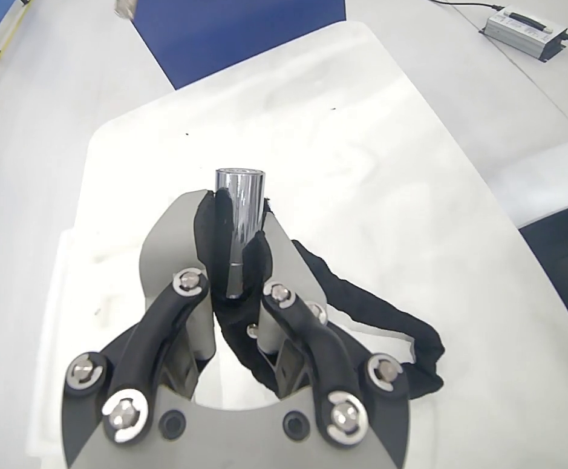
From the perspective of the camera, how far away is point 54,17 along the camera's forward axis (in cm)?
263.9

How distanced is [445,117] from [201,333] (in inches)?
50.47

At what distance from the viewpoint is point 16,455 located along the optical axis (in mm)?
889

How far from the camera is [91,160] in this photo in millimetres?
531

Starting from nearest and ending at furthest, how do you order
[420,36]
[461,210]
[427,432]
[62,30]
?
[427,432] < [461,210] < [420,36] < [62,30]

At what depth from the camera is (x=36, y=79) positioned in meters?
2.102

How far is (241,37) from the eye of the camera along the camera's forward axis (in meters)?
0.563

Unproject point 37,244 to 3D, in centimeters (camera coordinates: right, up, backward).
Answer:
(-126.8, -5.9, -129.9)

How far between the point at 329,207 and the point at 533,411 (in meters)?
0.265

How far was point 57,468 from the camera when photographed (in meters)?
0.279

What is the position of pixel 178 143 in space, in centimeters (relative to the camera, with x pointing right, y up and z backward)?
(-18.8, 16.4, -49.4)

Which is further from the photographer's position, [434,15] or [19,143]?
[19,143]

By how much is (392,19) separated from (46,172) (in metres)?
2.089

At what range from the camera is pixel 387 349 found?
0.296 m

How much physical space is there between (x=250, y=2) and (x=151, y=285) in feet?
2.049

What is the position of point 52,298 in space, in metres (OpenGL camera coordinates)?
(-0.329, -0.093, -0.365)

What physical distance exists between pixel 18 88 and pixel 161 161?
2992 mm

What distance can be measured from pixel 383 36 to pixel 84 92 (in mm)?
1909

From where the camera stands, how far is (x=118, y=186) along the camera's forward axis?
0.482 metres

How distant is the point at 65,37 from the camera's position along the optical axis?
2.299m

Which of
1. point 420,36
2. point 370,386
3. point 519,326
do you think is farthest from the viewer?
point 420,36

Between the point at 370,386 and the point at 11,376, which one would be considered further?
the point at 11,376
